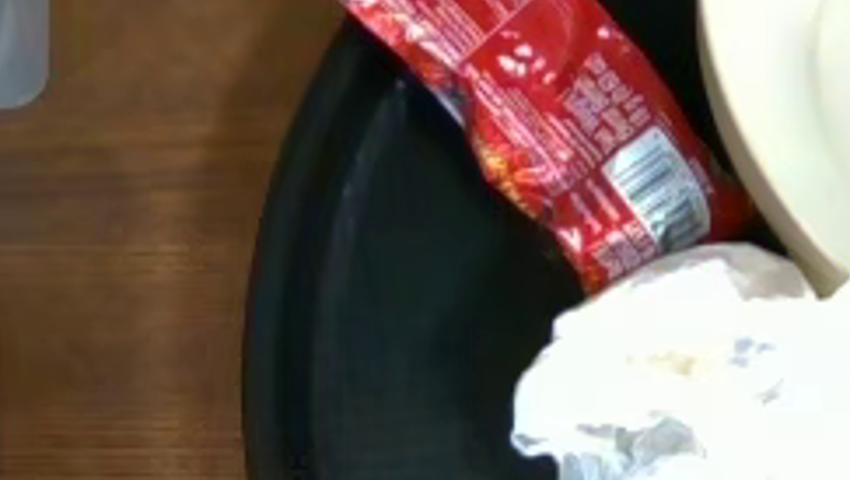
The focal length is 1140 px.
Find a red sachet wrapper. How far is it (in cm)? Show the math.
Position in the image: (484, 15)
Edges: (474, 142), (614, 21)
Span in the image = √((614 - 474)² + (142 - 21)²) = 185 px
True span ≈ 4.5 cm
Depth = focal length · true span / span in the image = 1140 · 4.5 / 185 = 27.7 cm
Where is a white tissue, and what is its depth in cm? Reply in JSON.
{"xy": [694, 387], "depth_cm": 24.9}
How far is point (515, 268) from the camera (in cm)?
29.2
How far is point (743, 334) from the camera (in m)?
0.25
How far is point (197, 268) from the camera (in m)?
0.30
